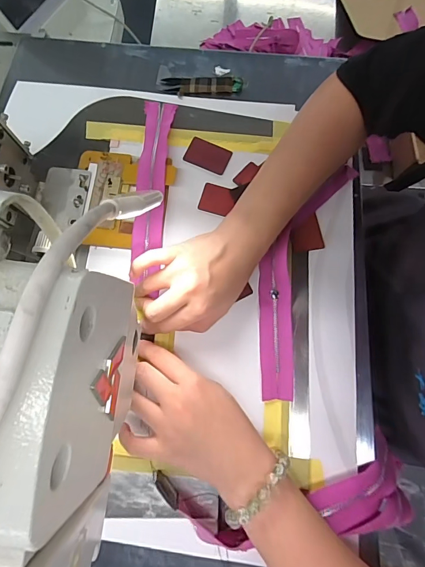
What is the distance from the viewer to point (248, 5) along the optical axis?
77.4 cm

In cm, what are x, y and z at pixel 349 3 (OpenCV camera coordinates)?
(34.9, -72.0, 83.6)

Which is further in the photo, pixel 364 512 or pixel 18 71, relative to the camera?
pixel 18 71

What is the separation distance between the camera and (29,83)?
0.42 meters

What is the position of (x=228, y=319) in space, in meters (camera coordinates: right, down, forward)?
(0.014, 0.030, 0.394)

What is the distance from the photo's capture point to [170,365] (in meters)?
0.35

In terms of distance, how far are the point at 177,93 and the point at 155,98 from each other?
31 millimetres

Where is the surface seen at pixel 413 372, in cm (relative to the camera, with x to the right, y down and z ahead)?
(17.8, 7.1, 36.3)

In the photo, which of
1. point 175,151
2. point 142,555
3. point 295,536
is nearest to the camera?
point 295,536

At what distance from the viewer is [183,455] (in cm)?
32.9

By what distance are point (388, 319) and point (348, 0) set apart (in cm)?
87.6

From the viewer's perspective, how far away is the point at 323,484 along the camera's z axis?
1.241ft

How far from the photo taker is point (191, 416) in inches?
12.99

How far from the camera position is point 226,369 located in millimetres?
389

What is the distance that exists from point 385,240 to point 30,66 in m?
0.52

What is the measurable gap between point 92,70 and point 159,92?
0.10 meters

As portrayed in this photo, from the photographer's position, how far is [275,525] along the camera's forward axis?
31.9 centimetres

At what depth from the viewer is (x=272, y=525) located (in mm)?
318

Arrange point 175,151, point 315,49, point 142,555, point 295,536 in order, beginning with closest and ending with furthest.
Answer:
point 295,536, point 142,555, point 175,151, point 315,49

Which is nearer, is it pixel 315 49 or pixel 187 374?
pixel 187 374

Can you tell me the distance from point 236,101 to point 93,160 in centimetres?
19.5

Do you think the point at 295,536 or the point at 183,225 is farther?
the point at 183,225

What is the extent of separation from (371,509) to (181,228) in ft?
1.01
